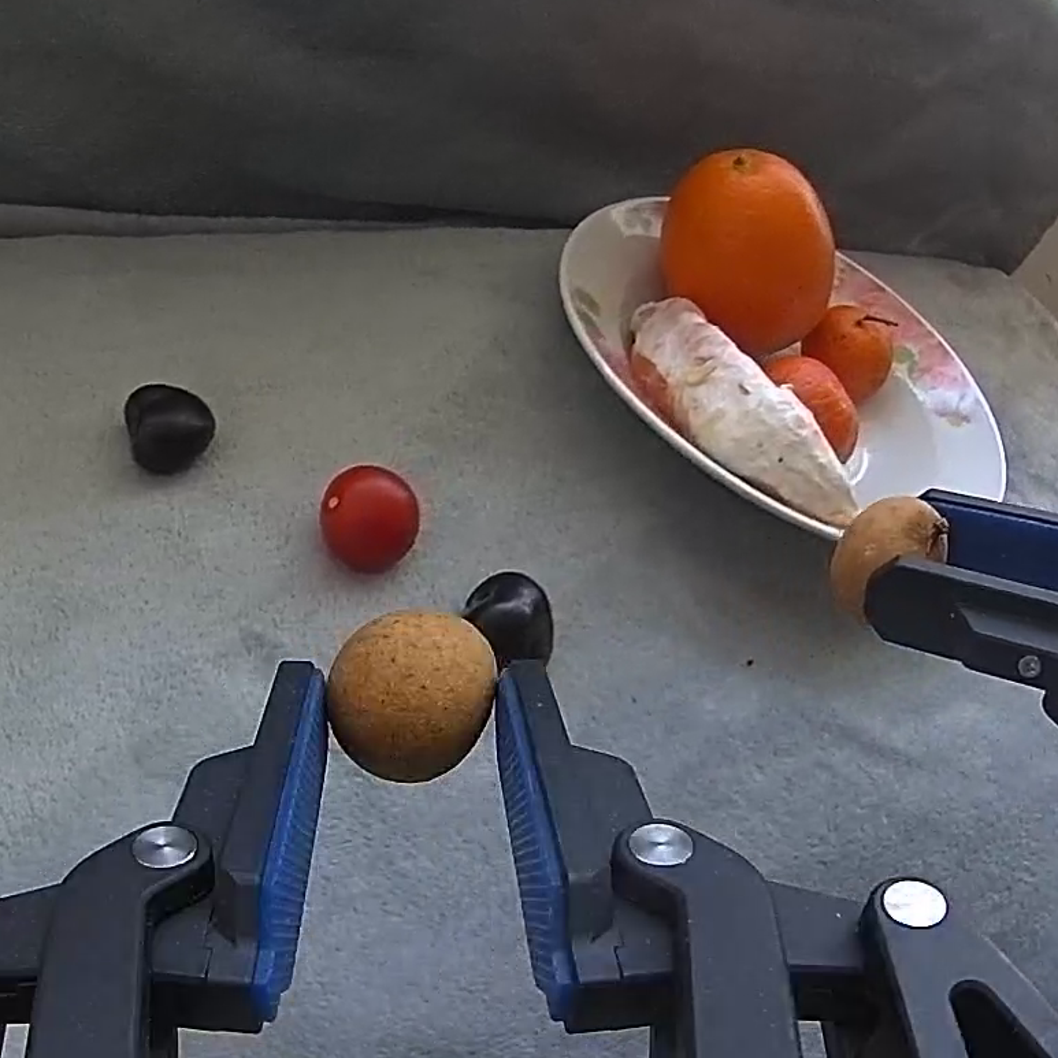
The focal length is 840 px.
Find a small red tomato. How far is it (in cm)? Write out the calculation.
Position in the image: (371, 515)
Endpoints: (369, 466), (369, 572)
Size in the image = 572 - 466 = 106 px
Actual size ≈ 2.6 cm
Depth = focal length · actual size / size in the image = 840 · 2.6 / 106 = 20.6 cm
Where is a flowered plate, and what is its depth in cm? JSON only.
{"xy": [925, 429], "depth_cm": 27.7}
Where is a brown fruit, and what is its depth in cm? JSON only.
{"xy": [895, 527], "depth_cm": 15.7}
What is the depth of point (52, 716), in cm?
16.6
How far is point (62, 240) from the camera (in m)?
0.274
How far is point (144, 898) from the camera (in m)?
0.070
